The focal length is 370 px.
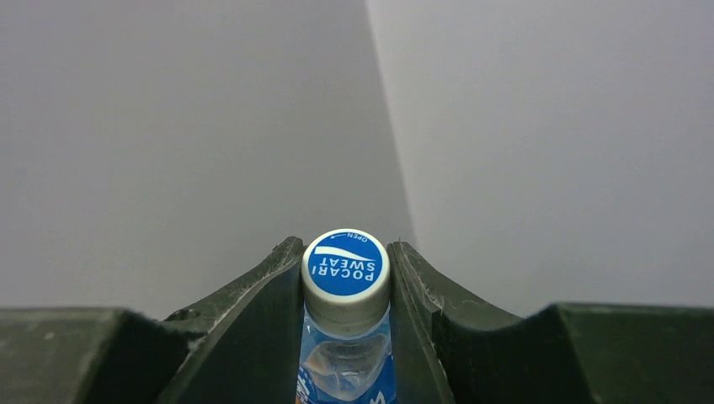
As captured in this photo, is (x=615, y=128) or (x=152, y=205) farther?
(x=152, y=205)

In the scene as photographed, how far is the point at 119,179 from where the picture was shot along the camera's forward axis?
44.3 centimetres

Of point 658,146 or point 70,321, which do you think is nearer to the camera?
point 70,321

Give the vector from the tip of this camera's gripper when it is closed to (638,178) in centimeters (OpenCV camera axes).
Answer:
(26.6, -4.0, 18.5)

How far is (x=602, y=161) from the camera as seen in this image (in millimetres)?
356

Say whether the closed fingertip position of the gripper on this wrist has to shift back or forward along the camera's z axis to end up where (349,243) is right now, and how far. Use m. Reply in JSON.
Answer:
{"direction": "back", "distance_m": 0.028}

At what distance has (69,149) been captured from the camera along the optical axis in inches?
16.06

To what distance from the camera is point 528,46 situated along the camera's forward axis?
0.382m

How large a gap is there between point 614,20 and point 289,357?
37.7 cm

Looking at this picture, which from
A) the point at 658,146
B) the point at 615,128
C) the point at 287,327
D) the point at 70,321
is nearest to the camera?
the point at 70,321

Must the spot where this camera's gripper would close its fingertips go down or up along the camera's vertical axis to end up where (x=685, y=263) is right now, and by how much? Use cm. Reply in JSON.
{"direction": "down", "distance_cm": 3.8}

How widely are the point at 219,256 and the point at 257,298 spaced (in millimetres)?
477

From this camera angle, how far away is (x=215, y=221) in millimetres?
515

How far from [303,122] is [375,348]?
0.461 meters

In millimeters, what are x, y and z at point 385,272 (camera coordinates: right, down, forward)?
(10, 22, 116)

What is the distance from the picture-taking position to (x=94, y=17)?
0.389 metres

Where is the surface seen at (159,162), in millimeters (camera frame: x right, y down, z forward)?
(-248, -49, 463)

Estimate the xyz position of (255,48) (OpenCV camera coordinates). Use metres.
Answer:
(-0.133, -0.206, 0.489)

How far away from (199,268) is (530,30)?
504mm

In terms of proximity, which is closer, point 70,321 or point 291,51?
point 70,321

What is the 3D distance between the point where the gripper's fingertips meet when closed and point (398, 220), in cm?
53.2

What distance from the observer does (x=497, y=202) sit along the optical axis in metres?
0.493

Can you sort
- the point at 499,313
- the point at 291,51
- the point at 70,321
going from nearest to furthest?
the point at 70,321 < the point at 499,313 < the point at 291,51

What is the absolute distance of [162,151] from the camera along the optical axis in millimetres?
461

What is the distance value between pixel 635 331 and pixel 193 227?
1.740ft

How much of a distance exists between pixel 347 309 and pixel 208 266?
1.518 ft

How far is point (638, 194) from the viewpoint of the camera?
339 millimetres
